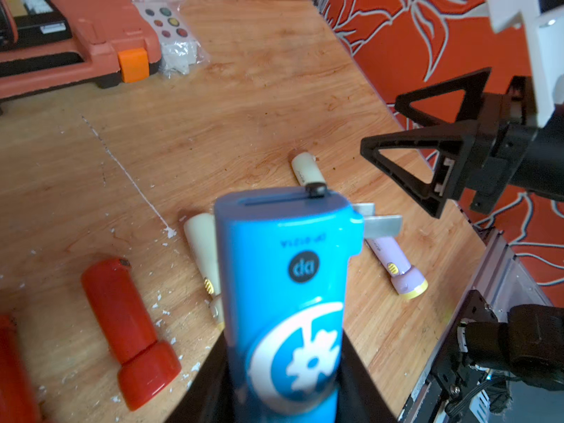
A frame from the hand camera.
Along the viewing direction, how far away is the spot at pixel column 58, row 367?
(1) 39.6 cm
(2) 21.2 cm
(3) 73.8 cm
2
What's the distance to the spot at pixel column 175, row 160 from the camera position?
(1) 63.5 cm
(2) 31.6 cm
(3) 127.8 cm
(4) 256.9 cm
2
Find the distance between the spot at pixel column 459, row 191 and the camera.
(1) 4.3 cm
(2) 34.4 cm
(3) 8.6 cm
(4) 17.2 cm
4
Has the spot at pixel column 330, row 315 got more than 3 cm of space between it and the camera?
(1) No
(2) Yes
2
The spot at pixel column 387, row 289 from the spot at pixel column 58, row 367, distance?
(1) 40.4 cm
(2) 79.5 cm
1
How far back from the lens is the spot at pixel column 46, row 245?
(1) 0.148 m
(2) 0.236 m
2
